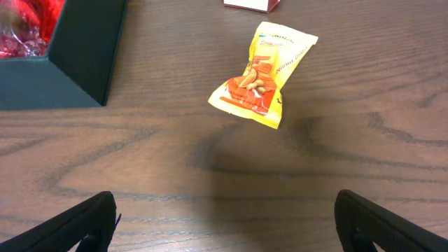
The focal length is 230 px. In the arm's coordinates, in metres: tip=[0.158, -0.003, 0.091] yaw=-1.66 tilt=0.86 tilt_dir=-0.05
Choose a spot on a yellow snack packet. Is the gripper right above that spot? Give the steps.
Yellow snack packet: at (246, 96)
Going straight down, the gripper lands at: (228, 218)
Gap right in the image ≈ 0.018 m
Gap up in the image ≈ 0.096 m
Image right, in the arm's axes = (cos(yaw), sin(yaw)) = (cos(-1.66), sin(-1.66)) = (-0.089, -0.996)
Image up, in the arm's axes = (-sin(yaw), cos(yaw)) = (0.996, -0.089)
Move = gap right * image right + gap up * image up = 0.018 * (-0.089, -0.996) + 0.096 * (0.996, -0.089) = (0.094, -0.026) m
New position = tip + move = (0.158, -0.003) + (0.094, -0.026) = (0.252, -0.029) m
Distance to move = sqrt(0.094^2 + (-0.026)^2) = 0.098 m
Lined up (within 0.02 m)? 0.098 >= 0.02, so no
